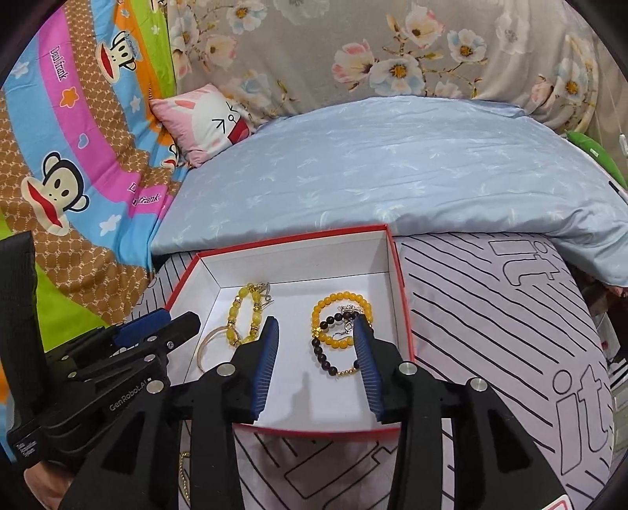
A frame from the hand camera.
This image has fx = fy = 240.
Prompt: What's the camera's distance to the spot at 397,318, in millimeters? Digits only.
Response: 206

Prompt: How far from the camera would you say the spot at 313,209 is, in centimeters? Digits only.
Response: 34.0

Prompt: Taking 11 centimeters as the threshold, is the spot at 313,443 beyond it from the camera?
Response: Yes.

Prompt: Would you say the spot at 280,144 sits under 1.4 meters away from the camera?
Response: Yes.

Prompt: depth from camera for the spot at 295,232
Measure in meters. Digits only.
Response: 0.325

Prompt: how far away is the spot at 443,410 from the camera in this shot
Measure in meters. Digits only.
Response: 0.062

